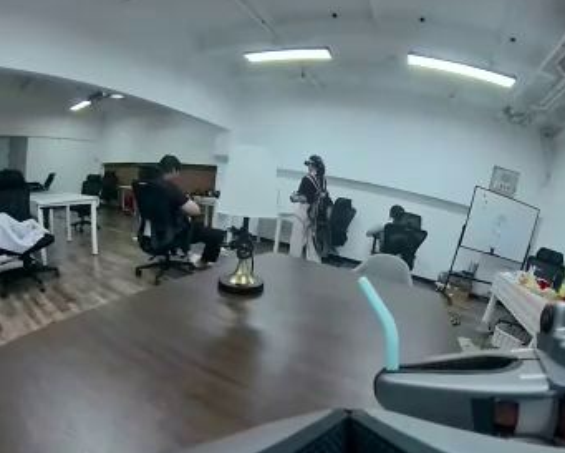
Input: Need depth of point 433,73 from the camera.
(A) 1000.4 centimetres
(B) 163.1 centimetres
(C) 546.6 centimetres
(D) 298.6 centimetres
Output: D
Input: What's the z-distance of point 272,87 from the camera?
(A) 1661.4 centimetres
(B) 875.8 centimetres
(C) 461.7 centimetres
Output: C
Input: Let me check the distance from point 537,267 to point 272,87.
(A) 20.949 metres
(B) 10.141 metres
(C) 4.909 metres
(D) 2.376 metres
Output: C
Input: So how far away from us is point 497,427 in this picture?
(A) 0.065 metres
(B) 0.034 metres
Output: A
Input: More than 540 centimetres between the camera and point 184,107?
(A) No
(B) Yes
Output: A
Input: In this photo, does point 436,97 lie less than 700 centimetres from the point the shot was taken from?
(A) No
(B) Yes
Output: B
